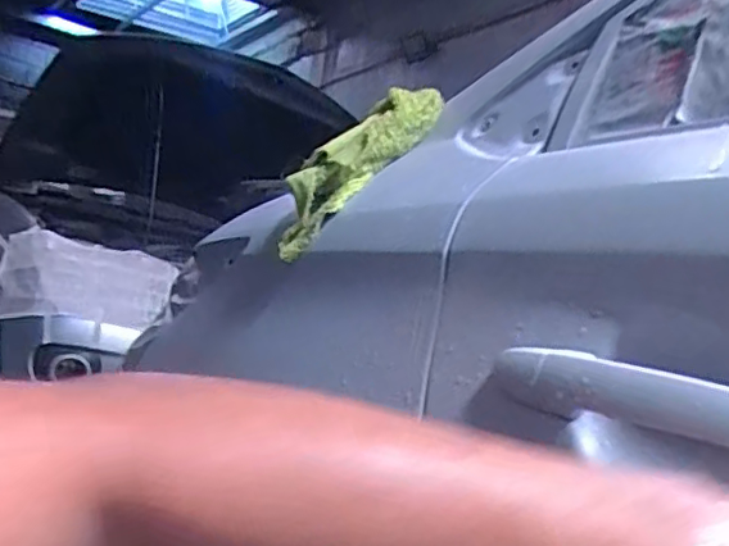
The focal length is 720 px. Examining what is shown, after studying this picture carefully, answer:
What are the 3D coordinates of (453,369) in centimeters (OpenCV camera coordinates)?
(6.3, 6.8, 50.6)

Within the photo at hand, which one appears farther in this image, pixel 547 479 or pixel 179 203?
pixel 179 203

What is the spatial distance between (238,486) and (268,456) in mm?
16

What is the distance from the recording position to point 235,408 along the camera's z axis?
0.285 meters

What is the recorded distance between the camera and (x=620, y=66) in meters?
0.569

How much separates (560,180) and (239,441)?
1.082ft

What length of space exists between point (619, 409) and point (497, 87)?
41.8 cm

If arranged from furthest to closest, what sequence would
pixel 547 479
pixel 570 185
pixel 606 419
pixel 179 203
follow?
pixel 179 203 > pixel 570 185 > pixel 606 419 > pixel 547 479

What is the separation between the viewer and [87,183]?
7.859 ft

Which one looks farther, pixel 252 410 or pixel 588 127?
pixel 588 127

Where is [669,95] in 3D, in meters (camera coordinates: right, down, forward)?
(0.217, -0.127, 0.512)

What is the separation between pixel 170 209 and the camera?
2704mm

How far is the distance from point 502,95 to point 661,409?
414 millimetres

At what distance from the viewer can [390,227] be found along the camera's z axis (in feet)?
2.134

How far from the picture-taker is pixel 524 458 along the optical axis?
29.3 cm

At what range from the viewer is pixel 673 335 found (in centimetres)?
39.2

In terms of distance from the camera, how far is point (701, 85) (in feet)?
1.609

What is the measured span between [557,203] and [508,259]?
0.052m

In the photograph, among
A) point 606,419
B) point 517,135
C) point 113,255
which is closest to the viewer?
point 606,419

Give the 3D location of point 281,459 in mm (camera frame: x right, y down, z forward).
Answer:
(-31, 71, 273)

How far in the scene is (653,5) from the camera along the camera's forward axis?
574 millimetres

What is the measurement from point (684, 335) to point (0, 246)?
184.6 cm

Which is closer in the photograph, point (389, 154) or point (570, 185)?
point (570, 185)
